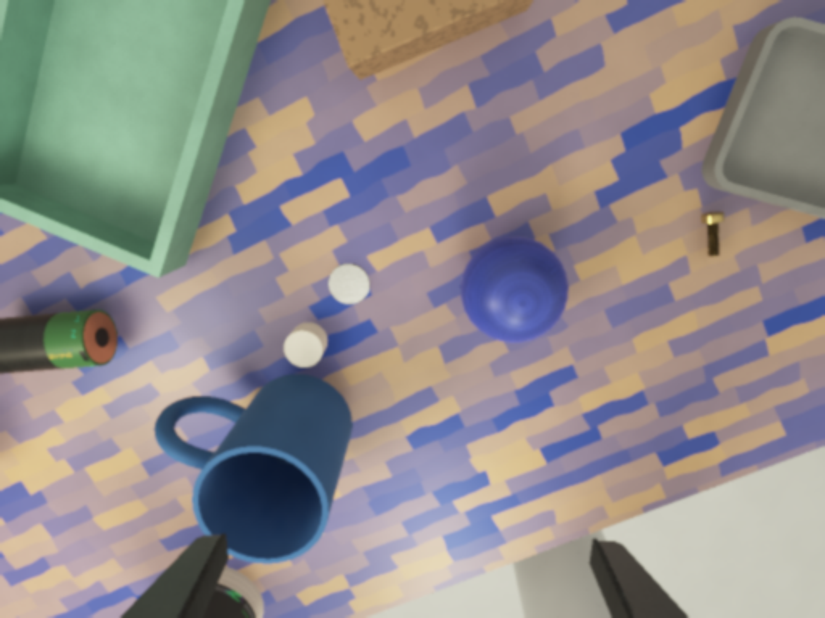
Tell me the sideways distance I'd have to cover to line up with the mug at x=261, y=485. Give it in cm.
left 9.0 cm
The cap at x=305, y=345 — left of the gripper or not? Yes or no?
yes
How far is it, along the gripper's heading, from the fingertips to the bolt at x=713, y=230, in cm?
20.2 cm
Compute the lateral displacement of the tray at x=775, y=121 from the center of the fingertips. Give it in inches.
right 7.5 in
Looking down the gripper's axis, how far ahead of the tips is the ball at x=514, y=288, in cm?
15.8 cm
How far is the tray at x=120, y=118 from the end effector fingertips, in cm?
28.4 cm
